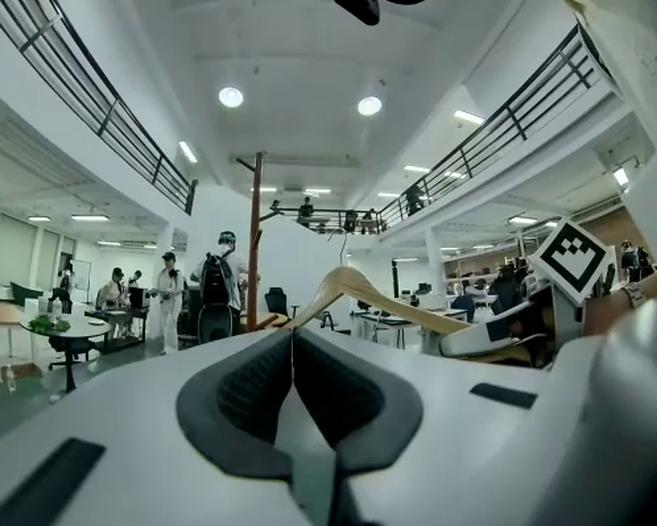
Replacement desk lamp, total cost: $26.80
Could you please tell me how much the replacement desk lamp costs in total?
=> $26.80
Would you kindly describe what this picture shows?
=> A gripper with dark fingers is in front of a wooden clothes hanger, with people, tables and a black-and-white marker in a large open workspace behind it.
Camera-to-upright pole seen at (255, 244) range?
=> Around 699 mm.
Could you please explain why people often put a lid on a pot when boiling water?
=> A lid traps heat and steam, so the water boils faster and uses less energy.
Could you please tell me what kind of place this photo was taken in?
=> It was taken in a large, bright indoor workspace with white walls and a railed upper level.
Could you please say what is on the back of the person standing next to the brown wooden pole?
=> A black backpack
